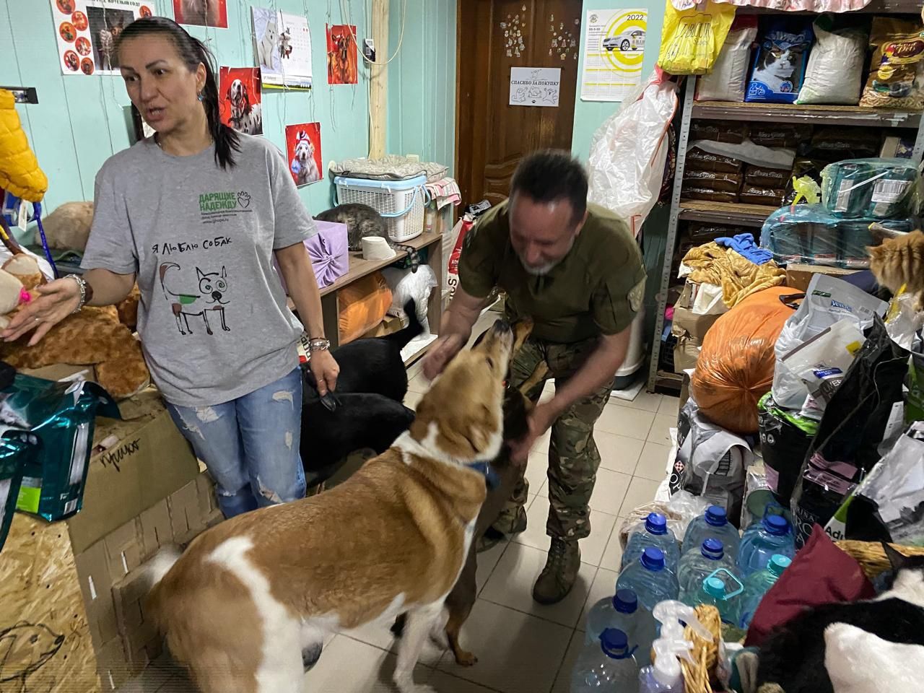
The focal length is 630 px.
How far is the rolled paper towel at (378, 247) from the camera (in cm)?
324.0
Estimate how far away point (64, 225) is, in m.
2.006
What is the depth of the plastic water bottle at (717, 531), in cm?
180.1
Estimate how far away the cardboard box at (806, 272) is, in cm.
266.6
